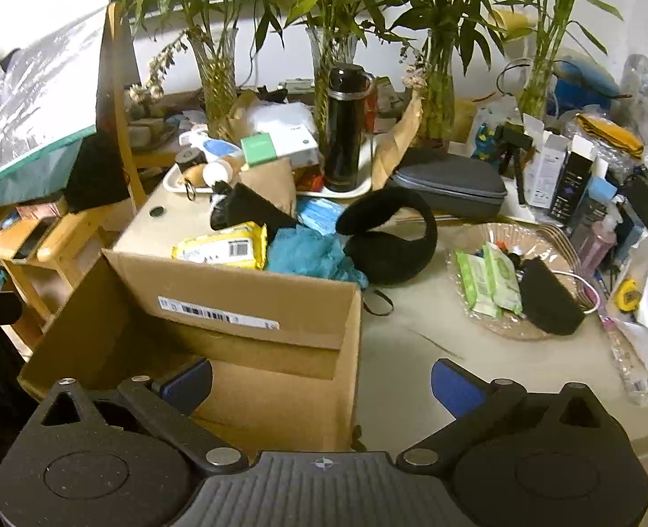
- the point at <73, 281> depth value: 25 in
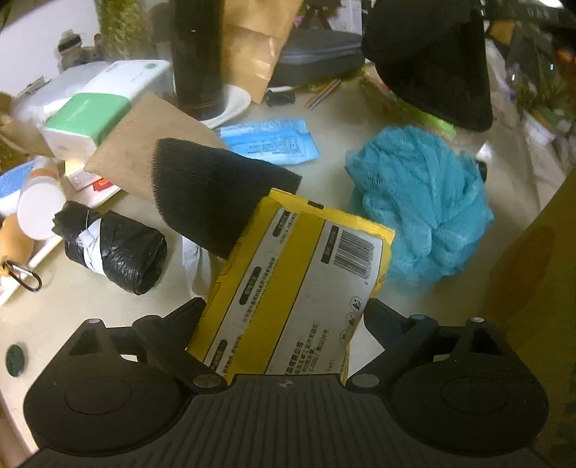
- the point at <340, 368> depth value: 4 in
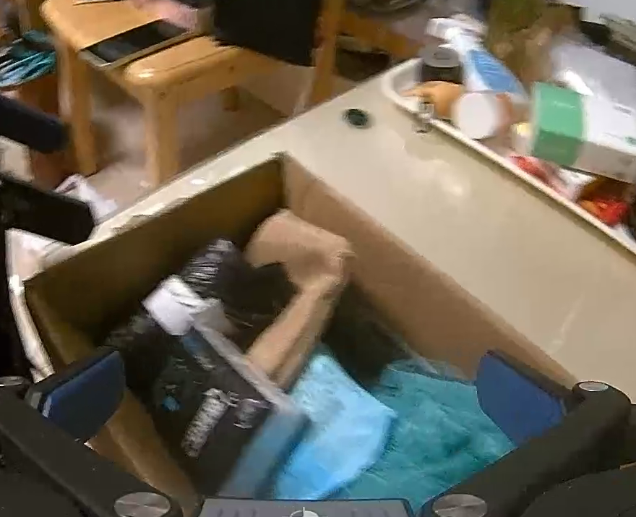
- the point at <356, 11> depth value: 40 in
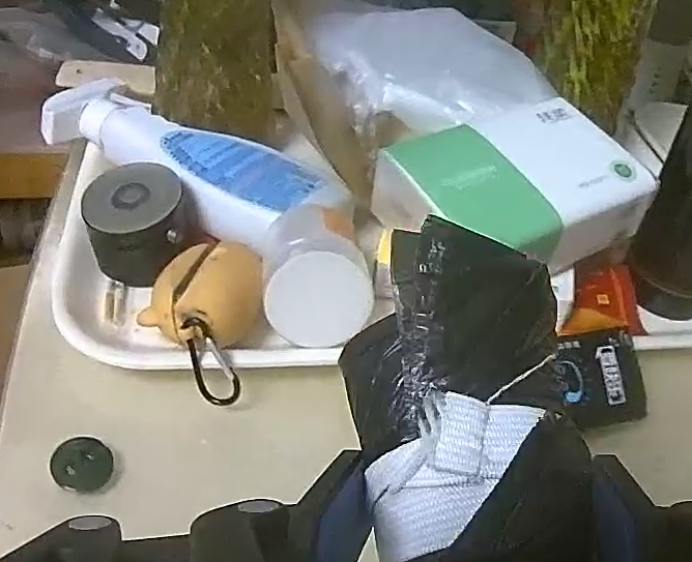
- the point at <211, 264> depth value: 14 in
